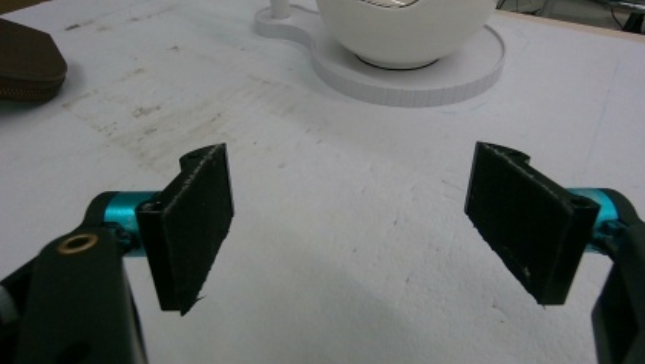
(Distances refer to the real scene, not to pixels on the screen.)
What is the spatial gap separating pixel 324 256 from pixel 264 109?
13.9 cm

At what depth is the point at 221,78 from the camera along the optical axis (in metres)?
0.293

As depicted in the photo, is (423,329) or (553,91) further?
(553,91)

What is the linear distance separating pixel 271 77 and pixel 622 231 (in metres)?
0.264

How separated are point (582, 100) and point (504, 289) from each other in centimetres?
18.5

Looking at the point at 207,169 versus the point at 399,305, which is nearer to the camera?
the point at 207,169

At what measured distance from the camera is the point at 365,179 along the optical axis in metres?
0.199

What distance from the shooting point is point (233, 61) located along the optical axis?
315 mm

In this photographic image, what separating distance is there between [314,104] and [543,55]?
0.700 feet

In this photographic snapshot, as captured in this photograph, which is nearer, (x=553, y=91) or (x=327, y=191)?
(x=327, y=191)

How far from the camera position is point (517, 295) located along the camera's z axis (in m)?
0.145

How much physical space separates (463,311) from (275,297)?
0.082 m

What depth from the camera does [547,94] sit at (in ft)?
0.831

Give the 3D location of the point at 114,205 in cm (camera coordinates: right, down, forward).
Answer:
(-5.1, 0.6, 8.0)

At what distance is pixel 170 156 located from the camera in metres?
0.223

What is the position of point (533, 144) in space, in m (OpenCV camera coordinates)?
(0.137, -0.024, 0.214)

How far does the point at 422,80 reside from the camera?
249mm

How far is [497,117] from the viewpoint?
236mm

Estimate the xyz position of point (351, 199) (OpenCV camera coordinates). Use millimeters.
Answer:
(16, 10, 189)

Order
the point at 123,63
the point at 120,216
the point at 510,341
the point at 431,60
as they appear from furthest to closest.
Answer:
the point at 123,63 → the point at 431,60 → the point at 510,341 → the point at 120,216

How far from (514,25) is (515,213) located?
0.341 meters

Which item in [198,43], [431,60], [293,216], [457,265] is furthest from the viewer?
[198,43]

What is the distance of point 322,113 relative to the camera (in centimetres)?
24.8
